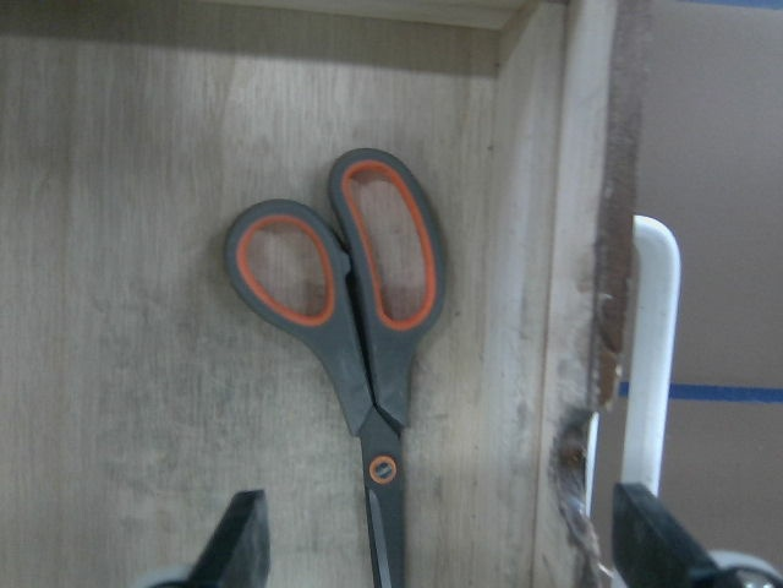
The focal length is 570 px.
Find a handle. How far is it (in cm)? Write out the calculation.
Location: (395, 337)
Edge pixels: (357, 293), (443, 273)
Size in pixels = √((443 − 357)² + (293 − 273)²) = 88 px
Physical size ≈ 3.4 cm
Depth = focal length × physical size / size in pixels = 570 × 3.4 / 88 = 22.0 cm
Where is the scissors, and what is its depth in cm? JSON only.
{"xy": [368, 364], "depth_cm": 21.1}
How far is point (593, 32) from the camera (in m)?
0.169
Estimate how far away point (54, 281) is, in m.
0.199
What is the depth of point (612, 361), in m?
0.162
